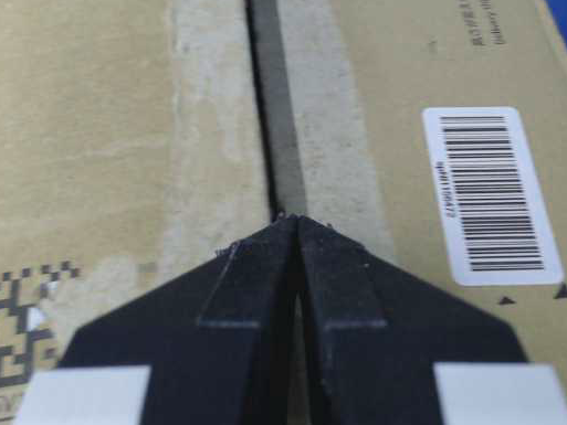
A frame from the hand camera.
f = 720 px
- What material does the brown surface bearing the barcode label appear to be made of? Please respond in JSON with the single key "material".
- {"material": "cardboard"}
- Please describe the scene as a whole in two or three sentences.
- A brown cardboard surface fills most of the view, with pale, tape-like strips on either side of a dark gap. A white barcode label is on the right, and a pattern of dark squares is printed at the lower left. Dark gripper parts with two white patches occupy the bottom of the image.
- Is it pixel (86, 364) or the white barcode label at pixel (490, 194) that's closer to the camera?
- pixel (86, 364)
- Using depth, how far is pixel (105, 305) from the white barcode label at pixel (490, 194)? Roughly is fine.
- ~9 cm
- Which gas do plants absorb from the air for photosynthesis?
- Carbon dioxide
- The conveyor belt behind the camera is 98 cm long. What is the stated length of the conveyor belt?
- 98 cm
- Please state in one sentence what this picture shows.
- The picture shows a dark gripper in front of a brown cardboard surface that has a dark gap running through it and a white barcode label on its right side.
